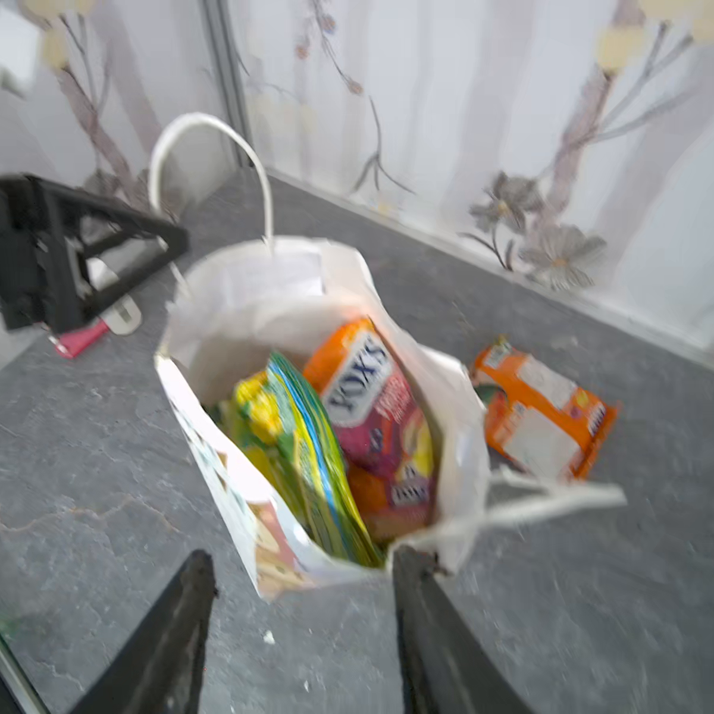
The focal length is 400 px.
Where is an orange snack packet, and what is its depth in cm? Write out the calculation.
Location: (547, 420)
Edge pixels: (508, 457), (556, 373)
Span in pixels = √((556 - 508)² + (457 - 373)²) = 97 px
Real span ≈ 11.5 cm
Distance from the camera = focal length · real span / span in pixels = 400 · 11.5 / 97 = 47.4 cm
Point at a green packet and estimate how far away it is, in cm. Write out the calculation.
Location: (273, 417)
Edge pixels: (244, 380), (365, 528)
Span in pixels = √((365 - 244)² + (528 - 380)²) = 191 px
Real span ≈ 10.9 cm
Distance from the camera = focal length · real span / span in pixels = 400 · 10.9 / 191 = 22.8 cm
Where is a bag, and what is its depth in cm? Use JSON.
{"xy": [269, 293], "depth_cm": 34.3}
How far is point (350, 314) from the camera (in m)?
0.351
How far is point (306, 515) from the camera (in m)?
0.231
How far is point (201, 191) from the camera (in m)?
0.796
